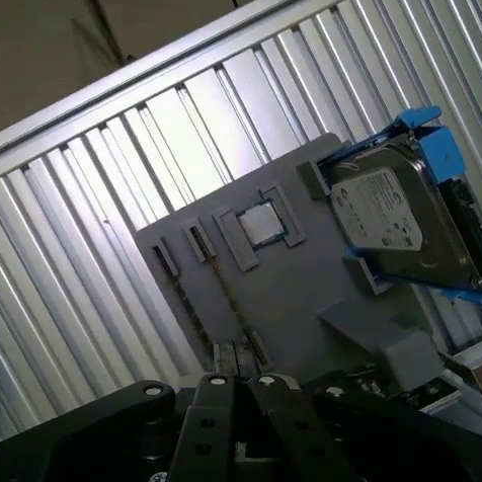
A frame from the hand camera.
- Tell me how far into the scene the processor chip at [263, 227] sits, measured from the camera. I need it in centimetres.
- 35.2 cm
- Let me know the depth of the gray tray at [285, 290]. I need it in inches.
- 14.3 in
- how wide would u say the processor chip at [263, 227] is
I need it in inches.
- 1.2 in
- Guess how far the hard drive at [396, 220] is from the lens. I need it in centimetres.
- 26.5 cm
